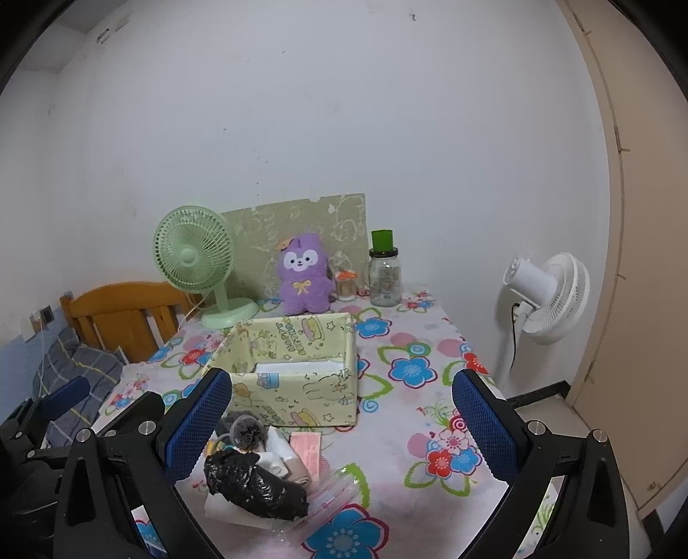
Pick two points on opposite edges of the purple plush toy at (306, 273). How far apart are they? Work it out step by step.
Physical size ≈ 12.5 cm
Edges: (279, 276), (326, 271)
Apparent size = √((326 - 279)² + (276 - 271)²) = 47 px
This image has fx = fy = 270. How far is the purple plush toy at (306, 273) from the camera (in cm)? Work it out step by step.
Distance from the camera = focal length · physical size / apparent size = 270 · 12.5 / 47 = 71.8 cm
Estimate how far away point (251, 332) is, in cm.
43.8
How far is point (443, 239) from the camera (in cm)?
74.4
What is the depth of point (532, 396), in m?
1.02
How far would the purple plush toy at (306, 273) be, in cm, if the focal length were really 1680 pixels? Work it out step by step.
Distance from the camera = focal length · physical size / apparent size = 1680 · 12.5 / 47 = 446.8 cm
